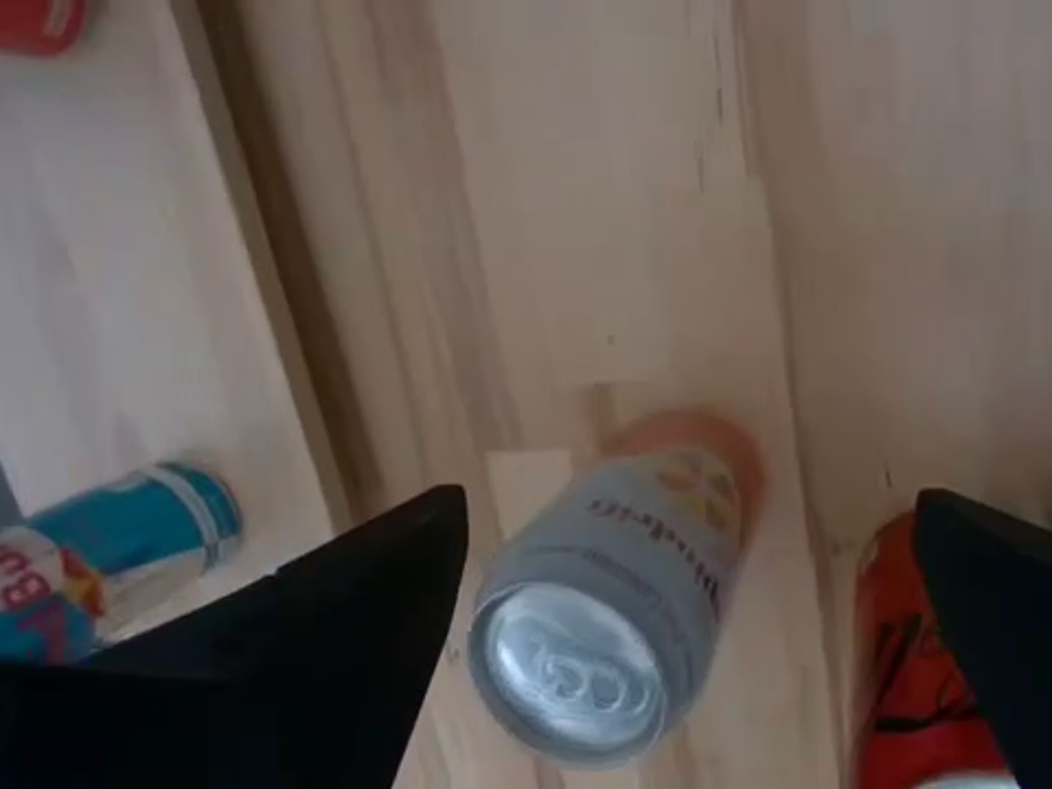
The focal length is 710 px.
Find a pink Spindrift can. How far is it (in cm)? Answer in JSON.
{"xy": [610, 592], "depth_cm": 17.0}
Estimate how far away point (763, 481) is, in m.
0.271
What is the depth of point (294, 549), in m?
0.299
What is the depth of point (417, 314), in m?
0.300
